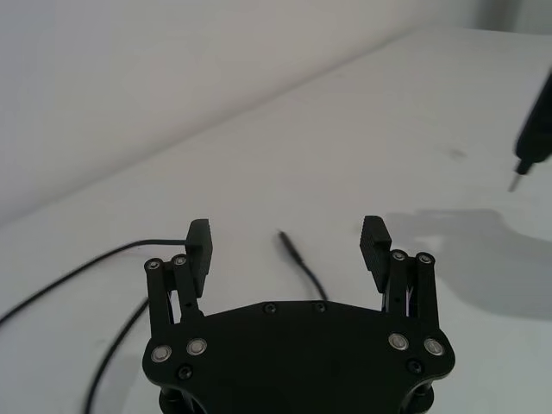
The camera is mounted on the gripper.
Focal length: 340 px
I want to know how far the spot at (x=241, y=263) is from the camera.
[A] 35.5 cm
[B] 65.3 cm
[A]
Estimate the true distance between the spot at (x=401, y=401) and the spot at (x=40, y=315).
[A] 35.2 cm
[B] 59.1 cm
[A]
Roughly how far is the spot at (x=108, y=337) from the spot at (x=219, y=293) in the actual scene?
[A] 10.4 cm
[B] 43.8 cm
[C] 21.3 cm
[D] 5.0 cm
[A]
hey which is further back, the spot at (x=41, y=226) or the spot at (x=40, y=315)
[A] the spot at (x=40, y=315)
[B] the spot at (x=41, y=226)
[B]
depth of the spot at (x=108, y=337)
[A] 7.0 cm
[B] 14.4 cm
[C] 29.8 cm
[C]
